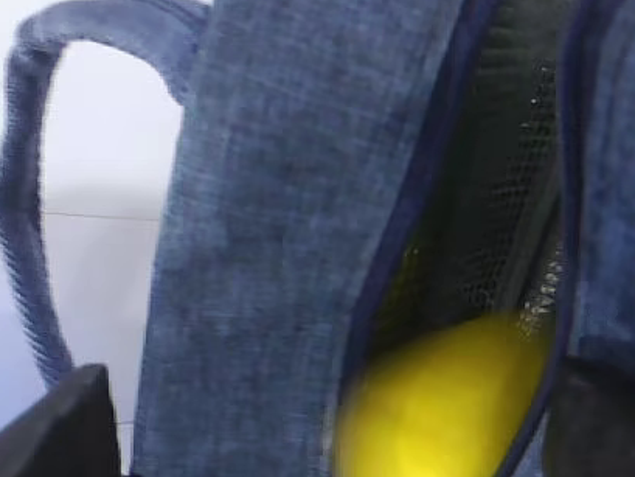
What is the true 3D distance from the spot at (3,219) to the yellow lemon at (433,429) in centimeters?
Roughly 9.8 centimeters

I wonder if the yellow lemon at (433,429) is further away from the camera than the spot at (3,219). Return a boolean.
False

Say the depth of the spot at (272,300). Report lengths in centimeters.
Roughly 12.2 centimeters

